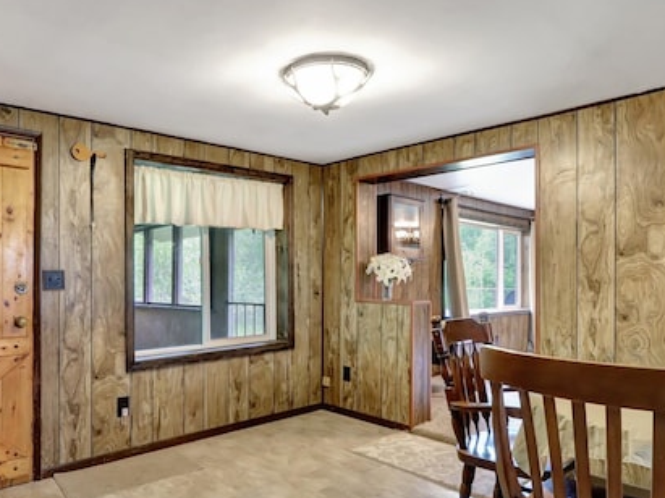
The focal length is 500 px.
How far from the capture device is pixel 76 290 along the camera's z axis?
3.22 meters

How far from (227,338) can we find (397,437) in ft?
5.43

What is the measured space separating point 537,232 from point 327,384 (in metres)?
2.40

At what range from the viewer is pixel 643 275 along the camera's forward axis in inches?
120

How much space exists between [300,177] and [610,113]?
8.23 ft

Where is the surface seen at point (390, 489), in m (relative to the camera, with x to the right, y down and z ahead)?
(0.34, 1.45, 3.02)

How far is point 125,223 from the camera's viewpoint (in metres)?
3.48

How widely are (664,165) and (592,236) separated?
1.70 ft

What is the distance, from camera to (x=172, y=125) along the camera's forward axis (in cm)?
352

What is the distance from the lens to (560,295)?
11.0ft

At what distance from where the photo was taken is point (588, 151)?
3270 mm

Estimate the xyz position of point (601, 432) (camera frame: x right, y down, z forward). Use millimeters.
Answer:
(877, 608, 1720)

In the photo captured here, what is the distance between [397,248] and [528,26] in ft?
11.9

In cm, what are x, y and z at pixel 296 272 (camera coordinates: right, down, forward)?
(-34, 22, 467)

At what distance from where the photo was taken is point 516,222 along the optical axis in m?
8.05

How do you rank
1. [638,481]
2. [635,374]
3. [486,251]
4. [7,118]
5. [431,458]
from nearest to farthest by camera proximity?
[635,374] < [638,481] < [7,118] < [431,458] < [486,251]

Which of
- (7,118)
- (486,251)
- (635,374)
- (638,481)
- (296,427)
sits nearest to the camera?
(635,374)

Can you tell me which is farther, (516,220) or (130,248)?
(516,220)

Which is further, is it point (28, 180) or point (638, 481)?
point (28, 180)

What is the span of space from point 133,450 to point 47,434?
2.03 ft

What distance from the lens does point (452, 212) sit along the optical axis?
659 cm

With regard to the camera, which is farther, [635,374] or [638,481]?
[638,481]

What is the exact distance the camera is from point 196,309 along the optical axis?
17.6 ft
